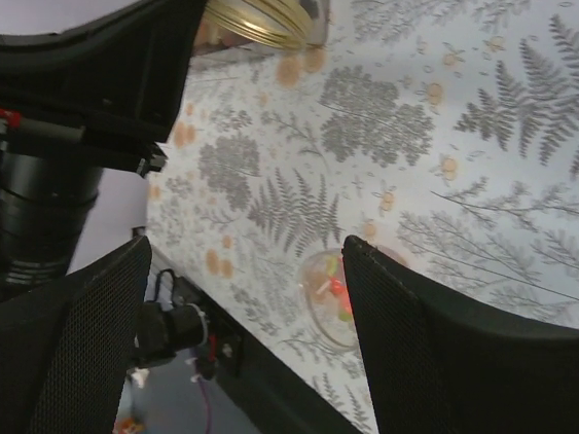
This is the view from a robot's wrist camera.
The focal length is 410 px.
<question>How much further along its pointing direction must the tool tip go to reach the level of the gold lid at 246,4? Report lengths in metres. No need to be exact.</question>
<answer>Looking down the gripper's axis, the fingertips are behind the gold lid at 246,4 by 0.09 m.</answer>
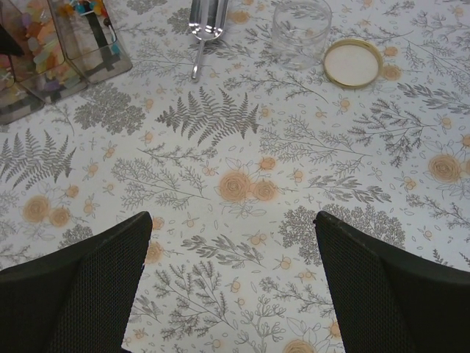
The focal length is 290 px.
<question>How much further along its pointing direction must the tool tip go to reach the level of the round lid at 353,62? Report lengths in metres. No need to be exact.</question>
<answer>Looking down the gripper's axis, the fingertips are behind the round lid at 353,62 by 0.34 m.</answer>
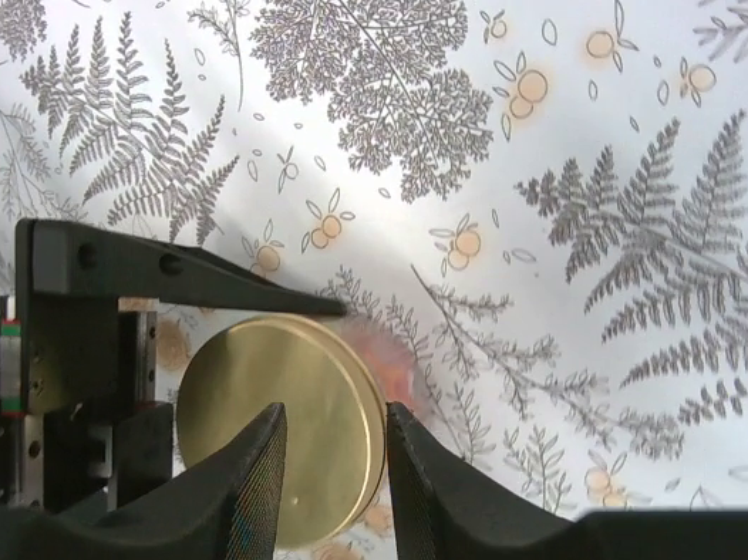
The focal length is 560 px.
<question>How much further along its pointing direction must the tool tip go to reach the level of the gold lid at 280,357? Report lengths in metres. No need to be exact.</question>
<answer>Looking down the gripper's axis, the fingertips are behind the gold lid at 280,357 by 0.04 m.</answer>
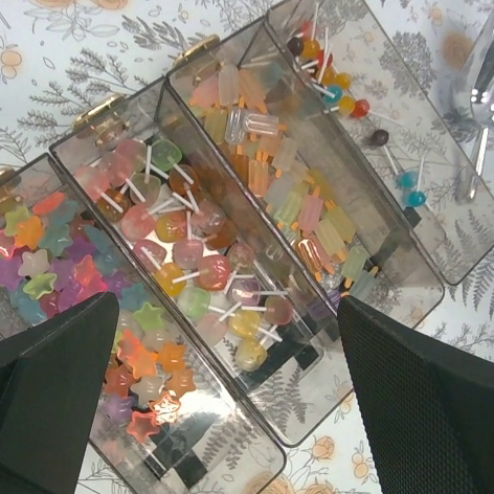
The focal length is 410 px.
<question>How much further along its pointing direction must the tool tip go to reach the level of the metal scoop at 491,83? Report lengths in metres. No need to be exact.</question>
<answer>Looking down the gripper's axis, the fingertips are behind the metal scoop at 491,83 by 0.25 m.</answer>
